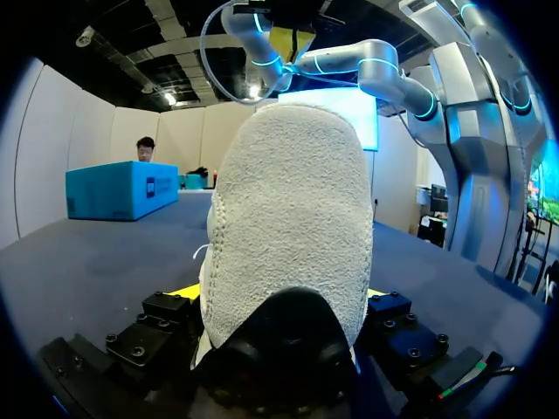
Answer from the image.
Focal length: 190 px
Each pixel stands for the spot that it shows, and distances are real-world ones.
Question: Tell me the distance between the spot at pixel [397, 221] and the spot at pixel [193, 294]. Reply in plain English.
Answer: Estimated: 2.96 metres.

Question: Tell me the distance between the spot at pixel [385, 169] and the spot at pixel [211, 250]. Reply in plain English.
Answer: Estimated: 2.74 metres.

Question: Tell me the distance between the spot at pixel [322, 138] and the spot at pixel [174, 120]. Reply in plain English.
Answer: Estimated: 2.99 metres.

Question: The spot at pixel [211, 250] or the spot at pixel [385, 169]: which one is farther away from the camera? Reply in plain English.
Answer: The spot at pixel [385, 169], I'd say.

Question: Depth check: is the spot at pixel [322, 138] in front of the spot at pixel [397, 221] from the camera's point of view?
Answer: Yes.

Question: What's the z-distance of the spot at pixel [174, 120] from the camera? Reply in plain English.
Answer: That's 2.20 metres.

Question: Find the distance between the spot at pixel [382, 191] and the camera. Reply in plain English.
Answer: About 2.30 metres.

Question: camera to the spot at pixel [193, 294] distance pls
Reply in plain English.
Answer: Approximately 0.08 metres.

